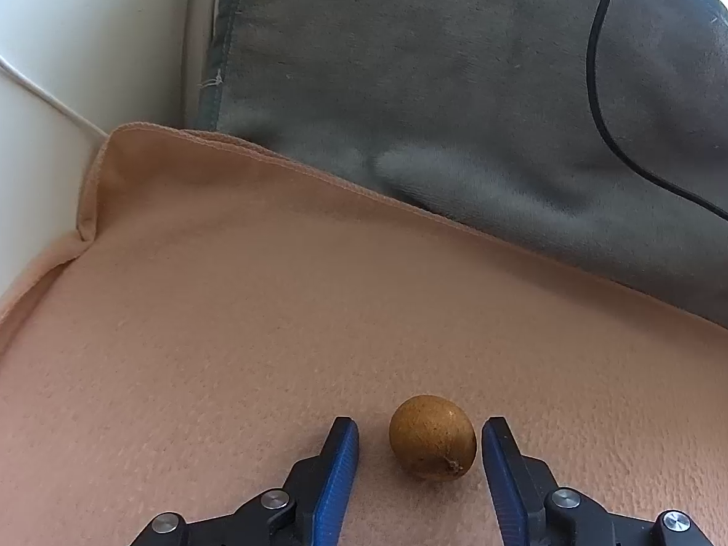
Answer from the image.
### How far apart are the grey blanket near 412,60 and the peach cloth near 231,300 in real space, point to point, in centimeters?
approx. 14.1 centimeters

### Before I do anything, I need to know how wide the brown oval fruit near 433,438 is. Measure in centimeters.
approx. 2.7 centimeters

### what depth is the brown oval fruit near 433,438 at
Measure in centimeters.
approx. 10.8 centimeters

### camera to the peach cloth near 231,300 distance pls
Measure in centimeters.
approx. 14.1 centimeters

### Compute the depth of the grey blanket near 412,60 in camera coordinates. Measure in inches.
approx. 6.0 inches

